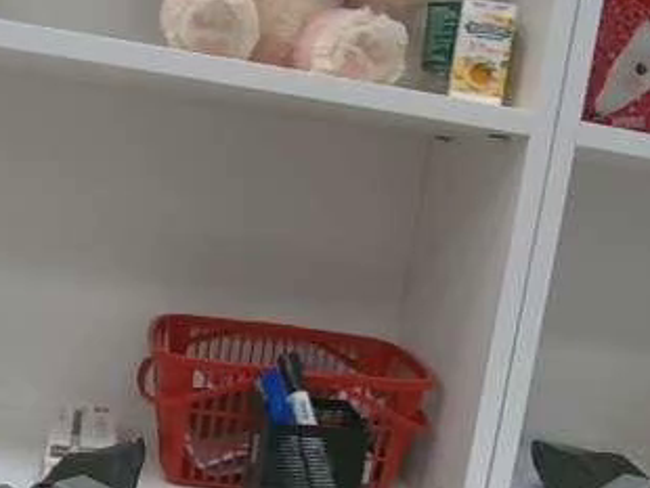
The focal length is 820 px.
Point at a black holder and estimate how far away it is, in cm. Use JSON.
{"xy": [302, 472], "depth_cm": 55.3}
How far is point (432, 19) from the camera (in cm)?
68.2
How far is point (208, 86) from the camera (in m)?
0.611
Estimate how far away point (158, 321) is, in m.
0.769
